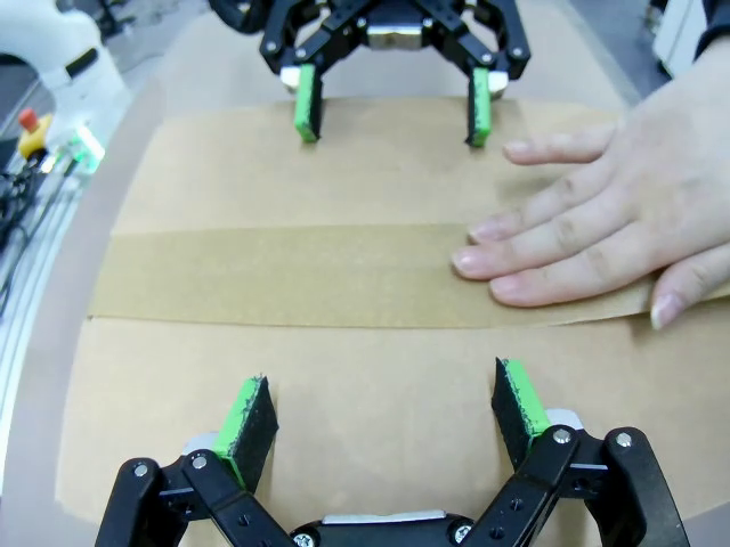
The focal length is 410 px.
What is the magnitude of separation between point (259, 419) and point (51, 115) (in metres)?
0.828

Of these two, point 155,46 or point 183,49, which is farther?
point 155,46

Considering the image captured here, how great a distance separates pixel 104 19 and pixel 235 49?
2928 millimetres

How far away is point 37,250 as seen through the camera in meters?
0.496

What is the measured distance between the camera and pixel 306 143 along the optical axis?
8.66 inches

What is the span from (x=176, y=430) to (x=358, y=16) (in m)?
0.225

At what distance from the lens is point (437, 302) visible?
17.0 centimetres

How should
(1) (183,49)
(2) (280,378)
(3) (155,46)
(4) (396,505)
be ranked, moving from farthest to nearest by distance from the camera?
(3) (155,46), (1) (183,49), (2) (280,378), (4) (396,505)

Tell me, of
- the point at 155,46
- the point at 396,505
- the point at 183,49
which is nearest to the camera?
the point at 396,505

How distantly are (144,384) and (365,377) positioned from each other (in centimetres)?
9.4

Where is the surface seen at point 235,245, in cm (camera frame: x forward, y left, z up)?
(18.9, 6.1, 1.7)

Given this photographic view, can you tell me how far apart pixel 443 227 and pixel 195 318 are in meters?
0.118

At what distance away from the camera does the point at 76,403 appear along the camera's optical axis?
0.498 feet

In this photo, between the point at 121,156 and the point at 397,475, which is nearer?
the point at 397,475

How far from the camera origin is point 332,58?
21.6cm

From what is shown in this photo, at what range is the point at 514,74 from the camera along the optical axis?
202mm

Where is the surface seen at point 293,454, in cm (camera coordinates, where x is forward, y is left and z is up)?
(14.1, 2.6, -6.3)

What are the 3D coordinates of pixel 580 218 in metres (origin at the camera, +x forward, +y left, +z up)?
(0.152, -0.087, 0.026)

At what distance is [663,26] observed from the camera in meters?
1.618

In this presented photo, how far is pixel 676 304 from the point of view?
5.08 inches

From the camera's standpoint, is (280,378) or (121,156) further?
(121,156)

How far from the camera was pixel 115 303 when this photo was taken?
17.5cm

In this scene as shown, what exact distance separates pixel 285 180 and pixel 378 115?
0.069 m
